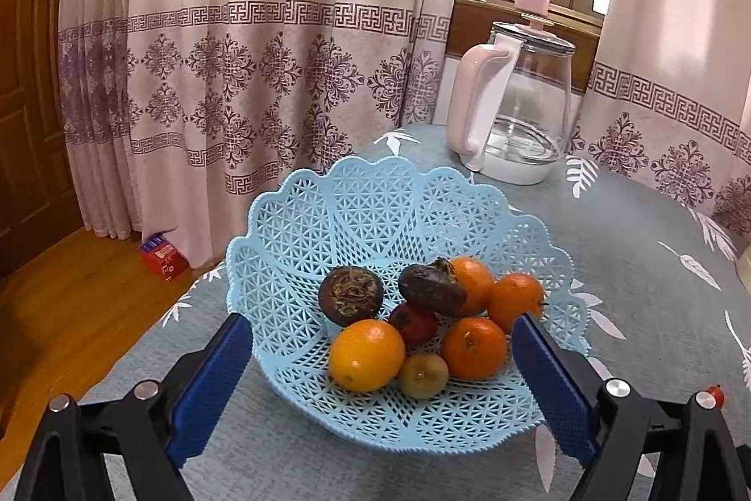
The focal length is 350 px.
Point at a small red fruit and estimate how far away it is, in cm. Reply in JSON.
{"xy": [415, 322], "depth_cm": 19.5}
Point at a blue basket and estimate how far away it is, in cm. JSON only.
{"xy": [384, 217], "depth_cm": 27.6}
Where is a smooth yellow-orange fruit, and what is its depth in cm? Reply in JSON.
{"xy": [368, 351], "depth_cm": 16.6}
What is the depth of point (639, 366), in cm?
20.2
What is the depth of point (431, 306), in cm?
19.2
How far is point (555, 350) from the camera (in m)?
0.084
